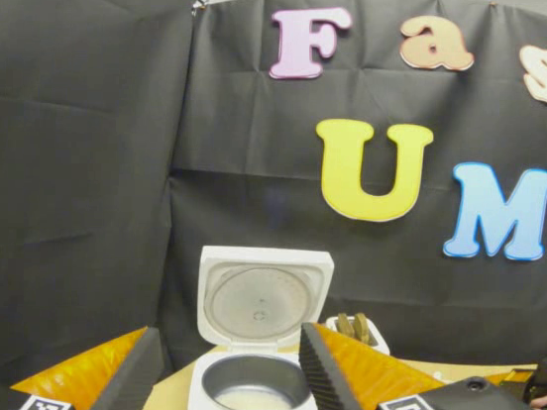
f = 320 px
| the spot at pixel (465, 266) range from camera (centimeters) | 86.0 |
| the spot at pixel (465, 266) / the spot at pixel (168, 326) distance (centimeters) | 113.4 |
| the spot at pixel (151, 157) distance from lens (centimeters) | 105.0 |
| the spot at pixel (168, 326) distance from lens (centimeters) | 117.2 |
| distance between the spot at pixel (168, 58) and the spot at pixel (151, 157) (centimeters) | 47.9 |
| camera-to-spot at pixel (364, 370) distance (centimeters) | 10.1 |
| farther of the spot at pixel (215, 194) and the spot at pixel (92, 210) | spot at pixel (215, 194) |
